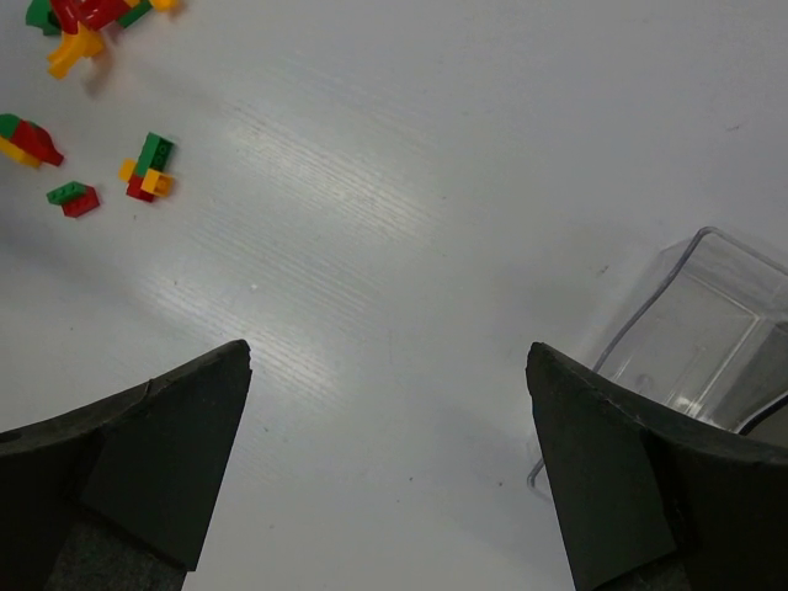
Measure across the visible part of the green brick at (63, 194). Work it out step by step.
True span ≈ 2.7 cm
Opposite edges: (48, 201), (84, 185)
Span in the image = √((84 − 48)² + (201 − 185)²) = 39 px
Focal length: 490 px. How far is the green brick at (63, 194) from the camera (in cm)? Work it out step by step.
Depth = focal length × true span ÷ span in the image = 490 × 2.7 ÷ 39 = 33.9 cm
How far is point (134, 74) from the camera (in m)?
0.36
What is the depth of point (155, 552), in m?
0.10
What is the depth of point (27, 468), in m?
0.06
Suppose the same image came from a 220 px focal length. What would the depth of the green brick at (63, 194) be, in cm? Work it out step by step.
Depth = focal length × true span ÷ span in the image = 220 × 2.7 ÷ 39 = 15.2 cm
